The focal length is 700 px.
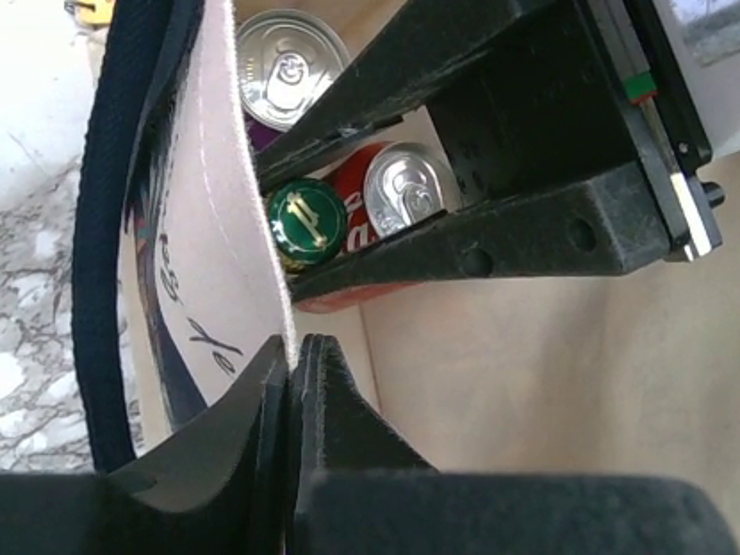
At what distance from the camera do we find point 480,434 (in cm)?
35.4

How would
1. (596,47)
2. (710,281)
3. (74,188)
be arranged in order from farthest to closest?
(74,188)
(710,281)
(596,47)

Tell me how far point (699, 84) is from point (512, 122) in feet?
0.131

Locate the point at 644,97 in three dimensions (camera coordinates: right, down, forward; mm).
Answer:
(55, -36, 143)

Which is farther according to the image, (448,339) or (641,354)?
(448,339)

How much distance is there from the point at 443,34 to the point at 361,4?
187 mm

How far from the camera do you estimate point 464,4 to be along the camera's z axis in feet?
0.478

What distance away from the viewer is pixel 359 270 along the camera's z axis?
19.2cm

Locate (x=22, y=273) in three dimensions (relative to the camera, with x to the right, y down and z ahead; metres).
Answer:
(-0.174, -0.002, 0.340)

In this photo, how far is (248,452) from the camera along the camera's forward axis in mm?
86

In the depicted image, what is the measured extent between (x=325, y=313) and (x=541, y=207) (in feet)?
0.807

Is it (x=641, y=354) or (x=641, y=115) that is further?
(x=641, y=354)

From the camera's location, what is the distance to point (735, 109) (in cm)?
13.6

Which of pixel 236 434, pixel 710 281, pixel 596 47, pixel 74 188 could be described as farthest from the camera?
pixel 74 188

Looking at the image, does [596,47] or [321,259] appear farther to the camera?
[321,259]

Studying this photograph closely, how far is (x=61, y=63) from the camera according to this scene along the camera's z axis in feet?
1.191

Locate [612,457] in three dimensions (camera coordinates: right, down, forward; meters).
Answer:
(0.095, 0.070, 0.279)

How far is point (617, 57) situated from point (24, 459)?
0.314 m

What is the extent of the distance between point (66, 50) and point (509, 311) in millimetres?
269

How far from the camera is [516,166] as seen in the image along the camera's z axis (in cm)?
16.9

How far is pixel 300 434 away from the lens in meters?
0.092

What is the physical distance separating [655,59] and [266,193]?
4.33 inches

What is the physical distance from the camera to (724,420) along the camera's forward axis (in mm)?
239
